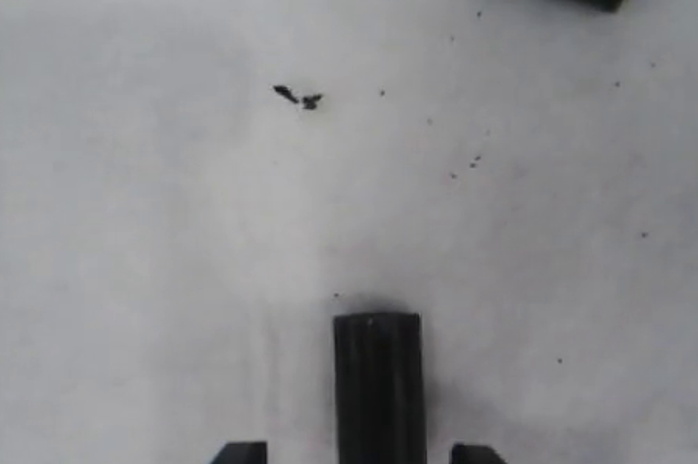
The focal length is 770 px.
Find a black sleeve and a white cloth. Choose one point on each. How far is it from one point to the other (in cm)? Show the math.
Black sleeve: pixel (379, 400), depth ≈ 14.5 cm
White cloth: pixel (89, 232), depth ≈ 16.8 cm
Offset across the image ≈ 7.1 cm
Depth offset = 16.8 - 14.5 = 2.3 cm
Distance = √(offset across the image² + depth offset²) = √(7.1² + 2.3²) = 7.5 cm
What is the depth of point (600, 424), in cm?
15.4
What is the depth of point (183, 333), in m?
0.165
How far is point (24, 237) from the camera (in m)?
0.170
